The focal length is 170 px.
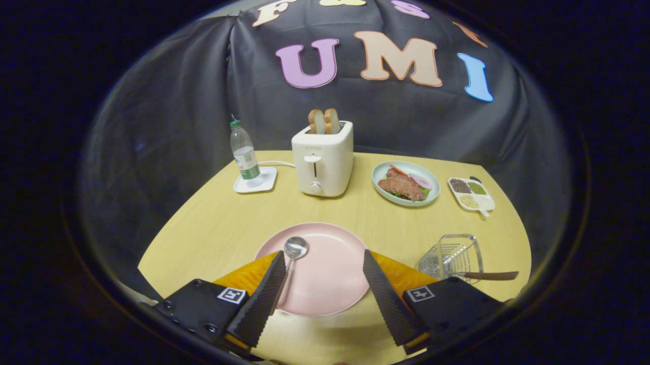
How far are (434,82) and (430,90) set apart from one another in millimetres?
55

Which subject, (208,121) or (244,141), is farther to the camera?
(208,121)

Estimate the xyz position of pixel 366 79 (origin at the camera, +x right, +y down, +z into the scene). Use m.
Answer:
(0.154, -0.516, 0.525)

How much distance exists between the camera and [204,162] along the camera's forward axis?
750 mm

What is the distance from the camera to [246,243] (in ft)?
1.055

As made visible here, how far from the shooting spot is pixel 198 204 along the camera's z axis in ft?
1.397

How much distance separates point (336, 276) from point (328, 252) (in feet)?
0.190

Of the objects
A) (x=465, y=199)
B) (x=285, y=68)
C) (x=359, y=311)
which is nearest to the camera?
(x=359, y=311)

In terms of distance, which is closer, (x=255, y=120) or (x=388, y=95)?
(x=388, y=95)

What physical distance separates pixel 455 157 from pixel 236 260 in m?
0.941

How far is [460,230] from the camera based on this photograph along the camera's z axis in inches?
11.90

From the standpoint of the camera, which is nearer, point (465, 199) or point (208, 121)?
point (465, 199)

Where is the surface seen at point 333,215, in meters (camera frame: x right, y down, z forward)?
(0.011, 0.073, 0.390)

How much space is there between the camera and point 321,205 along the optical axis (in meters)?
0.421

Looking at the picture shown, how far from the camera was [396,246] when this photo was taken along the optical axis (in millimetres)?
302

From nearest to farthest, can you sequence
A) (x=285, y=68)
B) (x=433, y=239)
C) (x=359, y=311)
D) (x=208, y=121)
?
(x=359, y=311) → (x=433, y=239) → (x=285, y=68) → (x=208, y=121)

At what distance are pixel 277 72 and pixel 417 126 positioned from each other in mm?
705

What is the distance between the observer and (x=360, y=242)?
0.288 m

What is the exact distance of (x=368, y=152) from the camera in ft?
2.504

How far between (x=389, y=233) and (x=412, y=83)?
660mm

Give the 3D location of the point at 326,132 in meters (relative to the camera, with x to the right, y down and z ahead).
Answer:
(-0.006, -0.167, 0.407)

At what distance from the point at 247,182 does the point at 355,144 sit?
51.6 cm

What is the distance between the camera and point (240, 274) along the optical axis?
3.58 inches
